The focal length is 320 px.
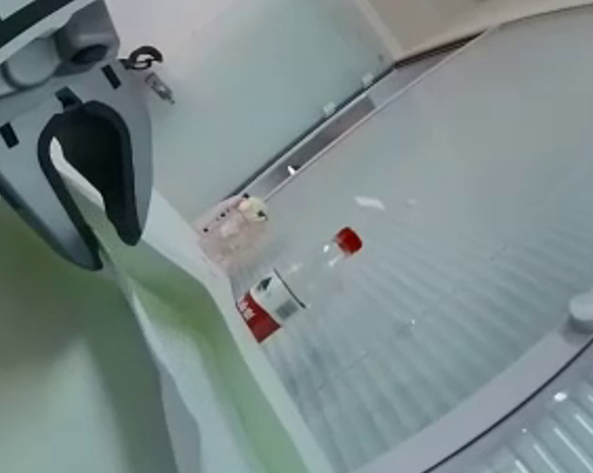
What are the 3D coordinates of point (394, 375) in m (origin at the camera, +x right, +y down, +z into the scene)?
(0.114, 0.146, 0.334)

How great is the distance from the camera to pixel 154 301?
0.261m

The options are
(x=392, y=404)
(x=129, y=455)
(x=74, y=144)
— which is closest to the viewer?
(x=129, y=455)

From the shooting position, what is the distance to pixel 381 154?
2.942 feet

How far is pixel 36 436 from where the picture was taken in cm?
9.2

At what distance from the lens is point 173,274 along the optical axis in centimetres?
26.0

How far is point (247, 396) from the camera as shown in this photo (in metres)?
0.230

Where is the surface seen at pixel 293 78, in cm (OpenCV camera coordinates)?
(0.8, -94.1, 194.9)

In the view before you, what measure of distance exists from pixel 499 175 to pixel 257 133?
162.0 centimetres

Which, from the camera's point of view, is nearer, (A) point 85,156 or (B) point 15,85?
(B) point 15,85

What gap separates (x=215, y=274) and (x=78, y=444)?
1.895 feet

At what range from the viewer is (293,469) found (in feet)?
0.593

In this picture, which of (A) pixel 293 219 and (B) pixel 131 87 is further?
(A) pixel 293 219

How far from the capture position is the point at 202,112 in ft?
6.005

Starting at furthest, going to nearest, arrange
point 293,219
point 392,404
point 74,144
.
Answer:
point 293,219
point 392,404
point 74,144

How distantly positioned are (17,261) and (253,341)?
0.212 m

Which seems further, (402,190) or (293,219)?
(293,219)

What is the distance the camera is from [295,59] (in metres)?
1.931

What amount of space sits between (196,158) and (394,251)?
160.0 cm

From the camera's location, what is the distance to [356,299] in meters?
0.488

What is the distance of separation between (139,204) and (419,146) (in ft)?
2.444

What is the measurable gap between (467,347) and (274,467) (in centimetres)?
23.2

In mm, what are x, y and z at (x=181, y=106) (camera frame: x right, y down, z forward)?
(-616, -774, 1787)
